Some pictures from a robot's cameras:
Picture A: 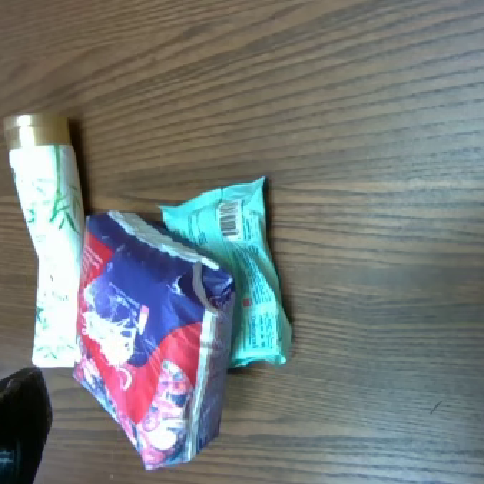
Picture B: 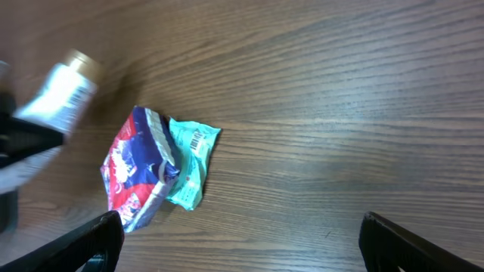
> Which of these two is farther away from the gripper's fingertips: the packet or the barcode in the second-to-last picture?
barcode
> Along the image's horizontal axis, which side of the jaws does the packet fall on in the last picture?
left
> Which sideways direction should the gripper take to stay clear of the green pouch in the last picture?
right
